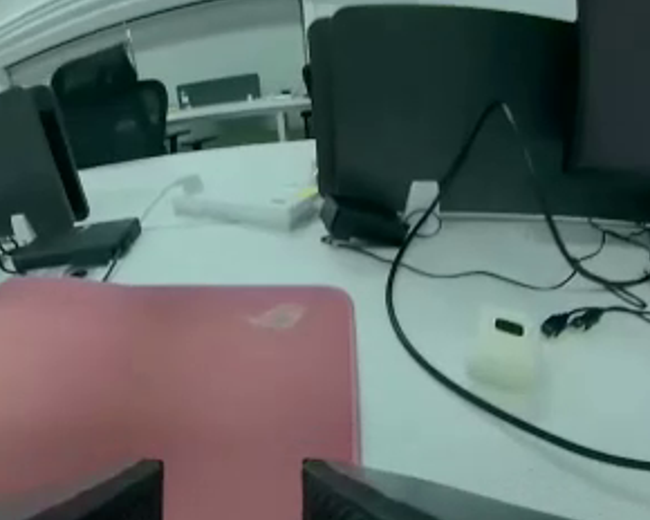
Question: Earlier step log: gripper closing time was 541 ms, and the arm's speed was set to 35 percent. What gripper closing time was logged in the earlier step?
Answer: 541 ms

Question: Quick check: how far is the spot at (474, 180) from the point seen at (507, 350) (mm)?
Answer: 263

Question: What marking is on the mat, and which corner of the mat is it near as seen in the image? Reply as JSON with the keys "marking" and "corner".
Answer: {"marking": "pale eye-like logo", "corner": "top right"}

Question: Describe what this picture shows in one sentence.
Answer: A gripper reaches over a white office desk with a pink mat, black cables, a small white device and the backs of dark monitors, with office chairs and another desk behind.

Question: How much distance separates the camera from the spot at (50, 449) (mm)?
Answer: 153

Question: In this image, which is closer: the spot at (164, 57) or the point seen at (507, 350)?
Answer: point seen at (507, 350)

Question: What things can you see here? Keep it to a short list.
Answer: Pink mat, black cables, white adapter, power strip, monitors, office chair, desks, gripper jaws

